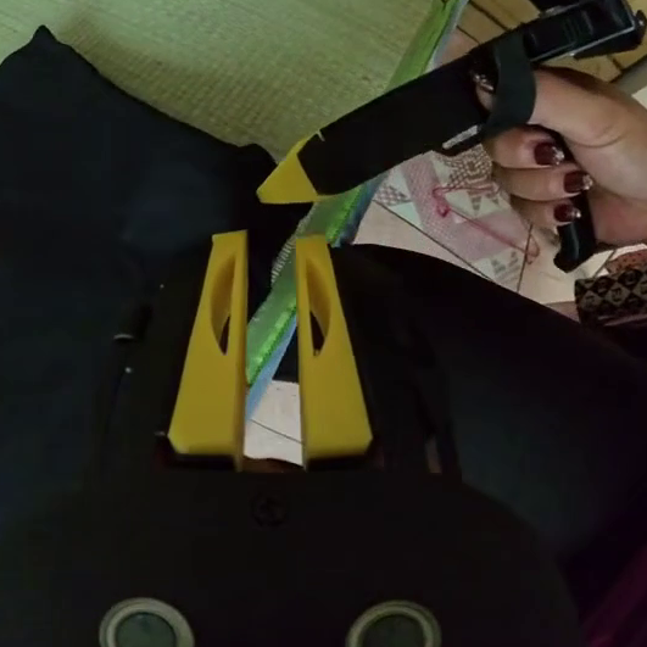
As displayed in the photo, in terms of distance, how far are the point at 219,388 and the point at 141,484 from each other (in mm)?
28

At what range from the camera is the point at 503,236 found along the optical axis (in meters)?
0.99

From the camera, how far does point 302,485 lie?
57 millimetres

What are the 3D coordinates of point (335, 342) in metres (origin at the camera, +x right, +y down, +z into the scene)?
(0.003, 0.005, 0.087)

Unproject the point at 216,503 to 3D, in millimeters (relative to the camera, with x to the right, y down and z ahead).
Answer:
(-17, 31, 53)

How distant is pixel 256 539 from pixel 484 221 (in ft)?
3.59

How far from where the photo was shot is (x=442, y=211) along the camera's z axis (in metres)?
0.92

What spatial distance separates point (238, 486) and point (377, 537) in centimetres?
2.5

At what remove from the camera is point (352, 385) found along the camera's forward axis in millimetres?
80

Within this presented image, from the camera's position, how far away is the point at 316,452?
6.9cm

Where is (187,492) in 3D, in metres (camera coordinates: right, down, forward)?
(-0.022, 0.030, 0.053)

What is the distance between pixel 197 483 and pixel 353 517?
0.03 m

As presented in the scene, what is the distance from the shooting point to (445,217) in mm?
925

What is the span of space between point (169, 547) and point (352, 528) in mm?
29

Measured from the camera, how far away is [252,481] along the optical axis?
56 mm

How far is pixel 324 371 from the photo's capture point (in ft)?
0.27

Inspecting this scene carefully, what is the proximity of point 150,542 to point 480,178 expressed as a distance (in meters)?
1.11

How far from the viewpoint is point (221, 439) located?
0.218ft
